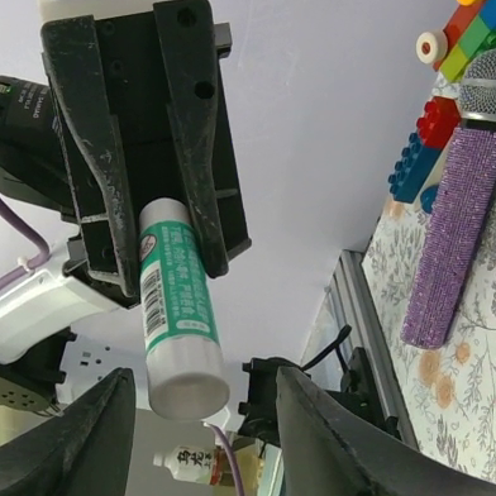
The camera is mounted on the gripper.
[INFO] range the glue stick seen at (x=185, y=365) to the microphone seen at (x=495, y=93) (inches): 15
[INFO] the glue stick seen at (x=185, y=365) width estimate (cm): 2
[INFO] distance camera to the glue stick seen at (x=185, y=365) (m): 0.13
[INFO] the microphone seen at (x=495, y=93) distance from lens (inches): 16
